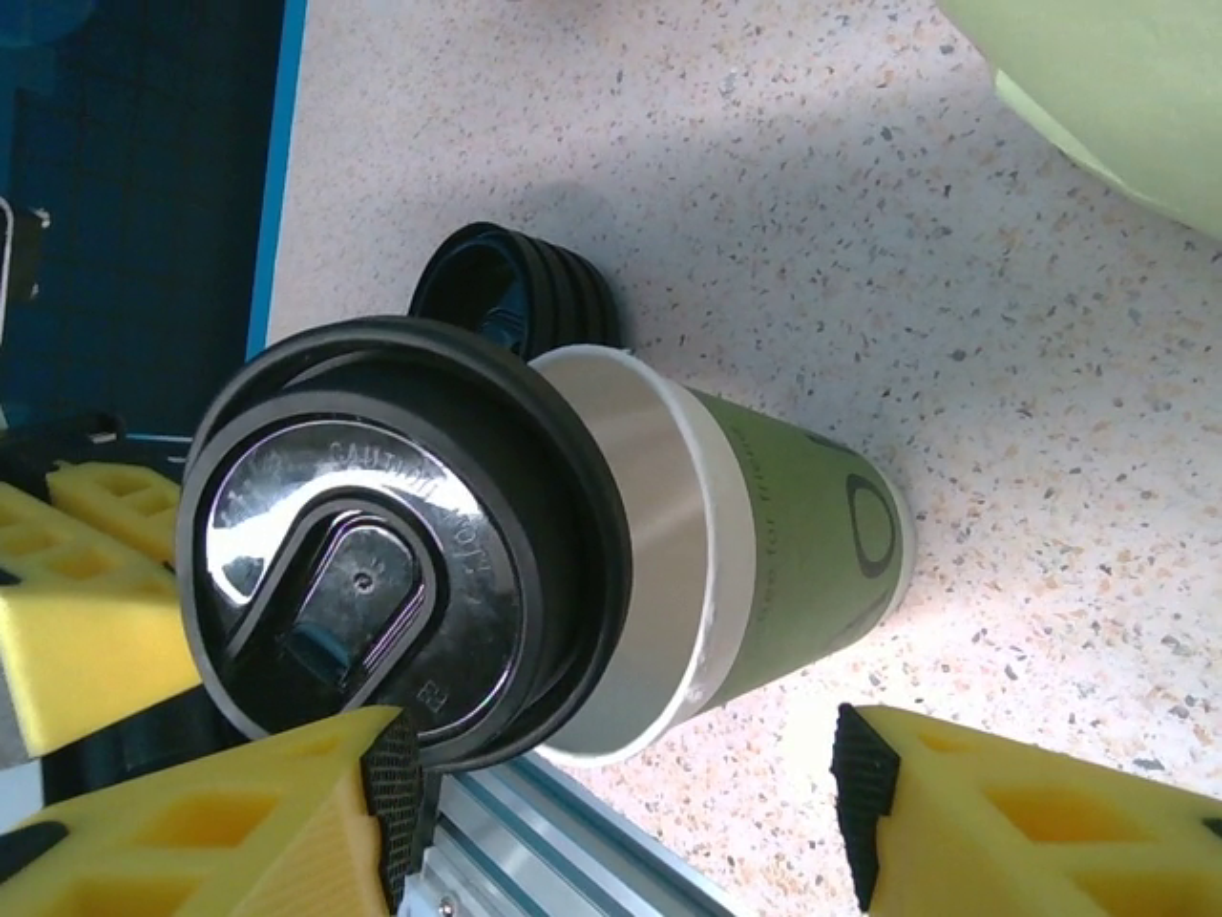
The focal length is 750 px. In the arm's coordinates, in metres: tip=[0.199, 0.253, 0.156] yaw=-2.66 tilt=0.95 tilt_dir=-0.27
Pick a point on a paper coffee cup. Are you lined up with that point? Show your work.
Paper coffee cup: pixel (770, 535)
Going straight down, the gripper lands at: (1026, 644)
Gap right in the picture ≈ -0.015 m
Gap up in the picture ≈ 0.027 m
Picture right, in the arm's axes = (cos(yaw), sin(yaw)) = (cos(-2.66), sin(-2.66)) = (-0.886, -0.463)
Picture up, in the arm's axes = (-sin(yaw), cos(yaw)) = (0.463, -0.886)
Move = gap right · picture right + gap up · picture up = -0.015 · (-0.886, -0.463) + 0.027 · (0.463, -0.886) = (0.026, -0.017) m
Goal = tip + move = (0.199, 0.253) + (0.026, -0.017) = (0.225, 0.236) m
Distance to move = √(0.026² + (-0.017)²) = 0.031 m
Lined up (within 0.02 m)? 0.031 ≥ 0.02, so no
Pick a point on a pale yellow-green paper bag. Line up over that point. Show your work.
Pale yellow-green paper bag: pixel (1114, 77)
Going straight down, the gripper lands at: (1026, 644)
Gap right in the picture ≈ 0.047 m
Gap up in the picture ≈ 0.090 m
Picture right, in the arm's axes = (cos(yaw), sin(yaw)) = (cos(-2.66), sin(-2.66)) = (-0.886, -0.463)
Picture up, in the arm's axes = (-sin(yaw), cos(yaw)) = (0.463, -0.886)
Move = gap right · picture right + gap up · picture up = 0.047 · (-0.886, -0.463) + 0.090 · (0.463, -0.886) = (0.000, -0.102) m
Goal = tip + move = (0.199, 0.253) + (0.000, -0.102) = (0.199, 0.151) m
Distance to move = √(0.000² + (-0.102)²) = 0.102 m
Lined up before the move (within 0.02 m)? 0.102 ≥ 0.02, so no
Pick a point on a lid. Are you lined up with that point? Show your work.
Lid: pixel (401, 507)
Going straight down, the gripper lands at: (1026, 644)
Gap right in the picture ≈ -0.040 m
Gap up in the picture ≈ 0.031 m
Picture right, in the arm's axes = (cos(yaw), sin(yaw)) = (cos(-2.66), sin(-2.66)) = (-0.886, -0.463)
Picture up, in the arm's axes = (-sin(yaw), cos(yaw)) = (0.463, -0.886)
Move = gap right · picture right + gap up · picture up = -0.040 · (-0.886, -0.463) + 0.031 · (0.463, -0.886) = (0.050, -0.009) m
Goal = tip + move = (0.199, 0.253) + (0.050, -0.009) = (0.249, 0.244) m
Distance to move = √(0.050² + (-0.009)²) = 0.051 m
Lined up (within 0.02 m)? 0.051 ≥ 0.02, so no
